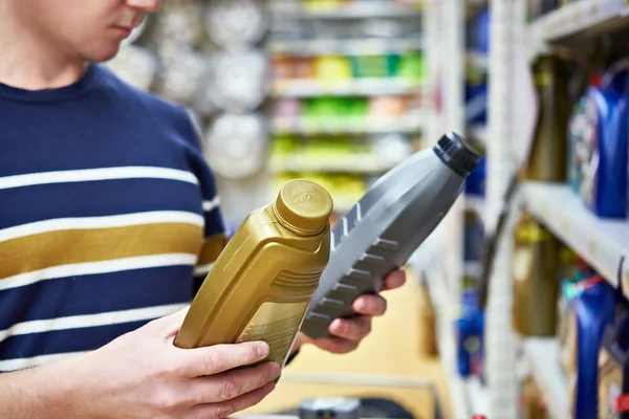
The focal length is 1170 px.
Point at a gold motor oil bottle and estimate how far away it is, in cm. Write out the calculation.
Location: (264, 276)
Edges: (210, 345), (325, 190)
Size in pixels = sqrt((325 - 210)**2 + (345 - 190)**2) = 193 px
True size ~ 16.4 cm
Depth = focal length * true size / size in pixels = 1170 * 16.4 / 193 = 99.4 cm
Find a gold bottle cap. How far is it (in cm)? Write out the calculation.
Location: (303, 206)
Edges: (279, 193), (328, 220)
Size in pixels = sqrt((328 - 279)**2 + (220 - 193)**2) = 56 px
True size ~ 4.7 cm
Depth = focal length * true size / size in pixels = 1170 * 4.7 / 56 = 98.2 cm
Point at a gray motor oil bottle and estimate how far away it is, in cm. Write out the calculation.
Location: (389, 228)
Edges: (301, 329), (462, 138)
Size in pixels = sqrt((462 - 301)**2 + (329 - 138)**2) = 250 px
True size ~ 24.9 cm
Depth = focal length * true size / size in pixels = 1170 * 24.9 / 250 = 116.5 cm
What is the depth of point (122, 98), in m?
1.31
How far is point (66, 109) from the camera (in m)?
1.24
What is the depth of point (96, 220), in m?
1.23
